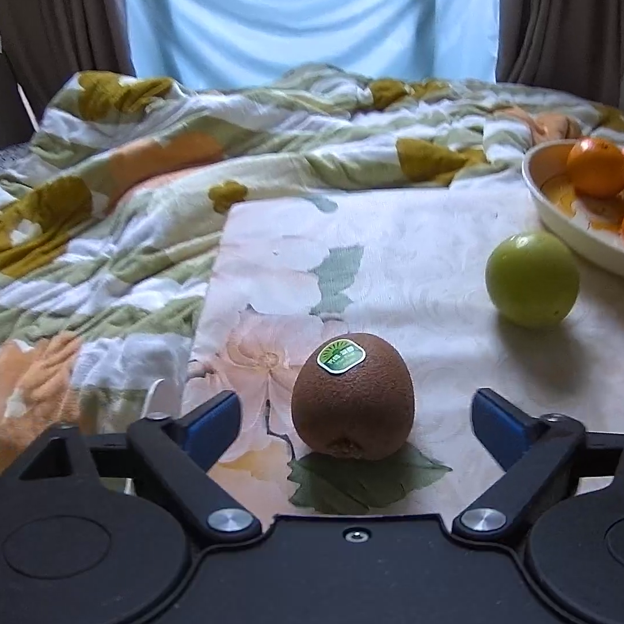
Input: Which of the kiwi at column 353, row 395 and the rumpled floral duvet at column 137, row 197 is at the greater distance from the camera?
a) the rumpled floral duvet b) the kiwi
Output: a)
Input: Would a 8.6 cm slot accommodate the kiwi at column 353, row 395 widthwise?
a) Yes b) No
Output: a)
